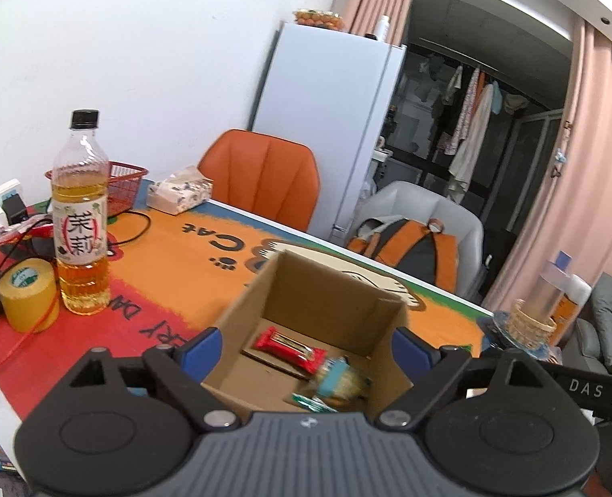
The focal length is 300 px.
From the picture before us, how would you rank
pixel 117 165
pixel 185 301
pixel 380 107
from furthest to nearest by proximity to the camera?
pixel 380 107 → pixel 117 165 → pixel 185 301

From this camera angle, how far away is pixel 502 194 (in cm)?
263.6

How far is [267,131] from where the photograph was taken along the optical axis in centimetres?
121.6

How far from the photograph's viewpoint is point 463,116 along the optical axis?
211.4 centimetres

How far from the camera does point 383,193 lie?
105.2cm

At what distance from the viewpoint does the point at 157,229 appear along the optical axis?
0.512 m

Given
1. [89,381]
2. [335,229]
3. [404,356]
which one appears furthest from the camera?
[335,229]

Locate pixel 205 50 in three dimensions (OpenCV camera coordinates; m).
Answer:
(-0.325, -0.646, 0.777)

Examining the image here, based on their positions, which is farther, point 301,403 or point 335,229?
point 335,229

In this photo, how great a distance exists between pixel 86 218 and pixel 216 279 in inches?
8.86

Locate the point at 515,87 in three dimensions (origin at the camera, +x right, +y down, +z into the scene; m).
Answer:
(2.122, -1.670, 2.155)

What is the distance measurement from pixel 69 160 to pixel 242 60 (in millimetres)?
1013

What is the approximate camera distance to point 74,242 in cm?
23.4

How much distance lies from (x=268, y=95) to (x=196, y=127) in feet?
1.285

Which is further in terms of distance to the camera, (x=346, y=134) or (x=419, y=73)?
(x=419, y=73)

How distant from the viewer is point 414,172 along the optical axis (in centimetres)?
315.0

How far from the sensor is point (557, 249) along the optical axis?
52.41 inches

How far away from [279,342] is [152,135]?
75.8 cm

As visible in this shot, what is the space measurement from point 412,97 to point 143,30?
3.221 m

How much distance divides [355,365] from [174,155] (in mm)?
870

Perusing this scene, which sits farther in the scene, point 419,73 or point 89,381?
point 419,73

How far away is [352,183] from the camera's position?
1.213 m

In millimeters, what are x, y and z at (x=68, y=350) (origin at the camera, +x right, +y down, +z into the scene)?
(-246, 102, 223)
